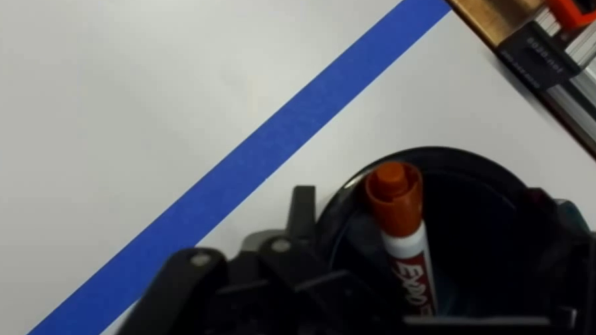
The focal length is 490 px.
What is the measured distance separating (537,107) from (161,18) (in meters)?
0.224

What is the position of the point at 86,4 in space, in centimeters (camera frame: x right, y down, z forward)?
(-11.4, -8.8, 26.9)

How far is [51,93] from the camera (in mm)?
261

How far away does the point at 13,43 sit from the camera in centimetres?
26.3

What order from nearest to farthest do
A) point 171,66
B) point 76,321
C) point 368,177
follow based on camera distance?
point 368,177 < point 76,321 < point 171,66

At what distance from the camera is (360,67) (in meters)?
0.279

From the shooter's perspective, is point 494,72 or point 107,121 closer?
point 107,121

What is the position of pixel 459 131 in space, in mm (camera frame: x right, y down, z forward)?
(94, -21, 279)

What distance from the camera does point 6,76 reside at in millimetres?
260

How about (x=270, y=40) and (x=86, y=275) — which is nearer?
(x=86, y=275)

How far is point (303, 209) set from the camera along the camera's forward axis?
5.62 inches

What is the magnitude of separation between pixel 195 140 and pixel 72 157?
0.203ft

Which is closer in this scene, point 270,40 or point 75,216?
point 75,216

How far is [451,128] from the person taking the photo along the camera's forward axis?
0.915 ft

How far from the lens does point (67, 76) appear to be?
10.35 inches

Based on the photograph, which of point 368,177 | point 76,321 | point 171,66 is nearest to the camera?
point 368,177

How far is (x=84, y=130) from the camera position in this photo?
0.260m

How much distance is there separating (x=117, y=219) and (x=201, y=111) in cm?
7.1

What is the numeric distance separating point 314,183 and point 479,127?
103mm

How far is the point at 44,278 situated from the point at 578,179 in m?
0.297

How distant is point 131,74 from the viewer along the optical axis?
26.6cm

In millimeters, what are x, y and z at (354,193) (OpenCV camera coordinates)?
(20, 9, 173)

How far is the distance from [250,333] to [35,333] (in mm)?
175
